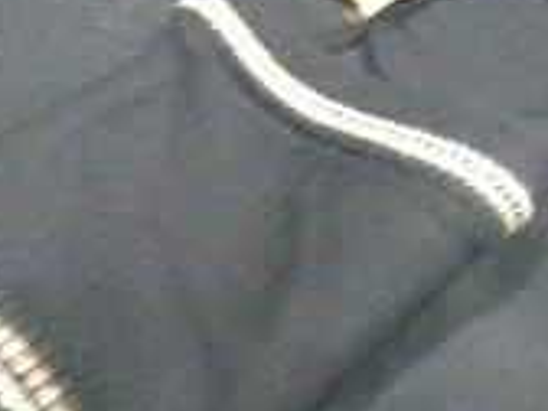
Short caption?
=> Dark fabric with pale stitched trim
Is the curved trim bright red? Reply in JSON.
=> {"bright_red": false, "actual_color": "white or cream"}
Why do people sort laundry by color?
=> Sorting helps keep dye from dark clothes from staining lighter ones.
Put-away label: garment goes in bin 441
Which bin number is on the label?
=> The label gives bin 441.
Estimate how far the spot at pixel (324, 115) lies from the spot at pixel (216, 11) in the physical scene. In cm, please.
=> The 3D distance between the spot at pixel (216, 11) and the spot at pixel (324, 115) comes to 4.2 centimetres.
How far is it from the spot at pixel (396, 138) over to the point seen at (210, 272)? In cm, please.
=> Straight-line distance, the spot at pixel (396, 138) to the point seen at (210, 272): 5.3 centimetres.
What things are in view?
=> Dark creased fabric, a curved pale trim, a pale ridged edge at the lower left, and a small pale patch at the top.
